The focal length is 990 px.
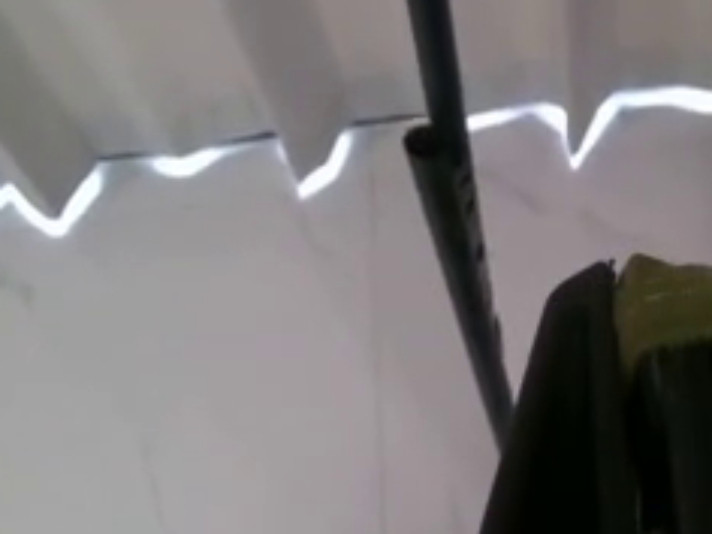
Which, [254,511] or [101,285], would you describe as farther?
[101,285]

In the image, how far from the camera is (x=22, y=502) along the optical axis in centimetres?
135.9

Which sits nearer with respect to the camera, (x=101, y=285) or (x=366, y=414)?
(x=366, y=414)

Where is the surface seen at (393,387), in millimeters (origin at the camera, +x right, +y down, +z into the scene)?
(53, 164, 1326)

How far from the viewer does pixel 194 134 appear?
159.6 cm

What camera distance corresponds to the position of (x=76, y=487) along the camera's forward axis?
1354 millimetres

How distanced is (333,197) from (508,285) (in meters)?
0.319

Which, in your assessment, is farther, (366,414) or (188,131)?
(188,131)

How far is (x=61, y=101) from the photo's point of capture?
5.087 ft

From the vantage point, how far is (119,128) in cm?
159.2

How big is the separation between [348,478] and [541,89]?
66.4 cm

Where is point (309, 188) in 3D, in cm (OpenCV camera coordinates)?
(-6.6, -11.6, 154.6)

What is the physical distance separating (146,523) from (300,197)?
20.80 inches

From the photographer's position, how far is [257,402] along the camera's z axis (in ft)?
4.465

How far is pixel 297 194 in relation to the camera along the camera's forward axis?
154.6 cm

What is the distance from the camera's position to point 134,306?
1.495 m

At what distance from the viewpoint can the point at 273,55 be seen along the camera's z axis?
1.415m

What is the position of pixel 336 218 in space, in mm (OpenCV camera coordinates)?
(-24, -69, 1505)

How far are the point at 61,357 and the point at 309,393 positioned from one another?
1.213ft

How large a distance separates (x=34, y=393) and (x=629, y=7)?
99.7 cm

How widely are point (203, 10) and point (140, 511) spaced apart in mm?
666
